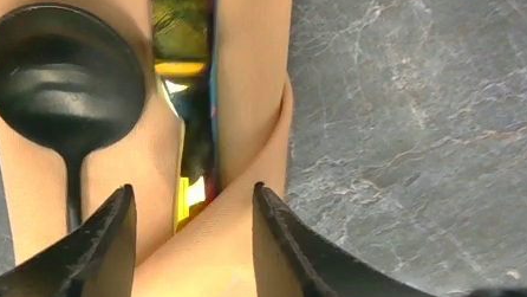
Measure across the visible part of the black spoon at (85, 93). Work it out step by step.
Actual size ≈ 4.2 cm
Opposite edges: (20, 134), (139, 60)
Apparent size = √((139 - 20)² + (134 - 60)²) = 140 px
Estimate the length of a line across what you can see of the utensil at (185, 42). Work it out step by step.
Actual size ≈ 1.9 cm
Opposite edges: (153, 43), (214, 42)
Apparent size = √((214 - 153)² + (43 - 42)²) = 61 px
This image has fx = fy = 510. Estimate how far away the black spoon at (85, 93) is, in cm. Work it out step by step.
Distance from the camera = focal length · actual size / apparent size = 510 · 4.2 / 140 = 15.3 cm
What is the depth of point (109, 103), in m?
0.15
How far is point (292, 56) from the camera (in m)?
0.16
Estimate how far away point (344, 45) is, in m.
0.16
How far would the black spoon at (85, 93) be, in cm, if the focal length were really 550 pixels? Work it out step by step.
Distance from the camera = focal length · actual size / apparent size = 550 · 4.2 / 140 = 16.5 cm
